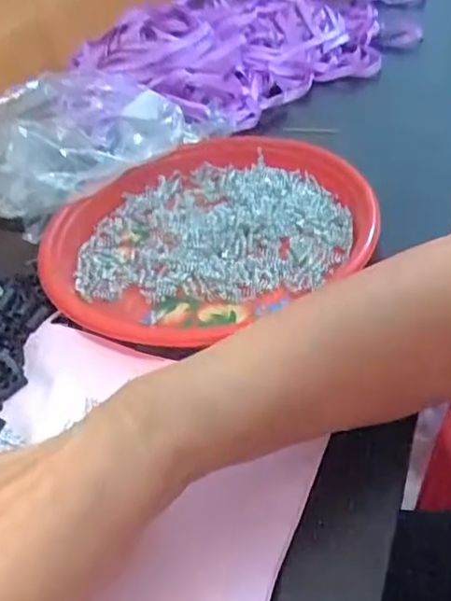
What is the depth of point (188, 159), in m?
0.425
